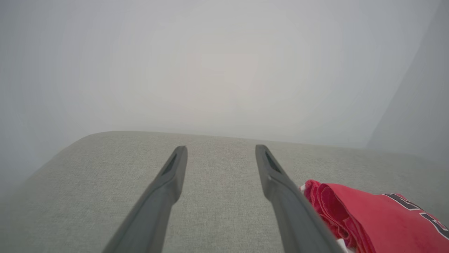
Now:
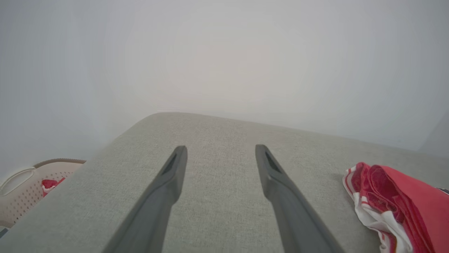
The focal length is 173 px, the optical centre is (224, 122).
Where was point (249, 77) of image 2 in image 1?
[199, 85]
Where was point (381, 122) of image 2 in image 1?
[332, 121]
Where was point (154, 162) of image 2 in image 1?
[70, 209]
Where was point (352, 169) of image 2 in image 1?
[302, 188]
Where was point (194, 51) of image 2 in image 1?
[134, 59]
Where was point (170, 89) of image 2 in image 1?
[111, 104]
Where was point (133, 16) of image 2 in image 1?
[54, 22]
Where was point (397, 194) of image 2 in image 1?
[347, 217]
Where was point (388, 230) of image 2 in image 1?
out of view
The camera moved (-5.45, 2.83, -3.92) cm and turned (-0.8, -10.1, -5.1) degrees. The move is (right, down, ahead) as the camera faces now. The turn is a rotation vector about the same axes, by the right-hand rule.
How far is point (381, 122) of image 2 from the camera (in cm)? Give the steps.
In image 1: (332, 121)
Lens distortion: too large to triangulate
Depth by eye ~ 62.1 cm
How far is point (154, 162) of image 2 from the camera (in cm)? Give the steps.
In image 1: (70, 209)
Lens distortion: too large to triangulate
Depth by eye ~ 30.0 cm
